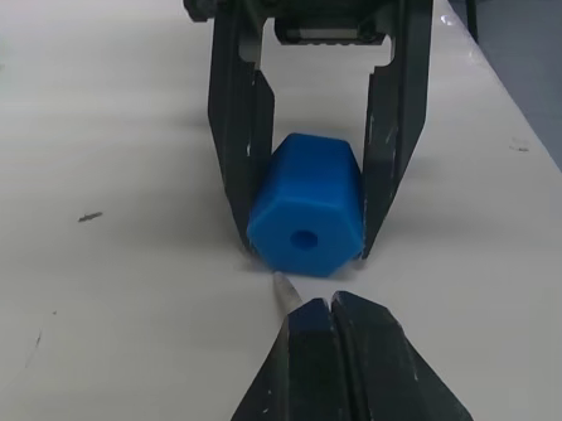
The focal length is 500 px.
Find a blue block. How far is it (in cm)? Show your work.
Pixel: (305, 223)
Opposite edges: (300, 272), (318, 137)
Apparent size = sqrt((318 - 300)**2 + (272 - 137)**2) = 136 px
Actual size ~ 3.8 cm
Depth = focal length * actual size / apparent size = 500 * 3.8 / 136 = 14.0 cm
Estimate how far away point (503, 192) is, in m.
0.172
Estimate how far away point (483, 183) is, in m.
0.175
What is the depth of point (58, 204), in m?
0.164
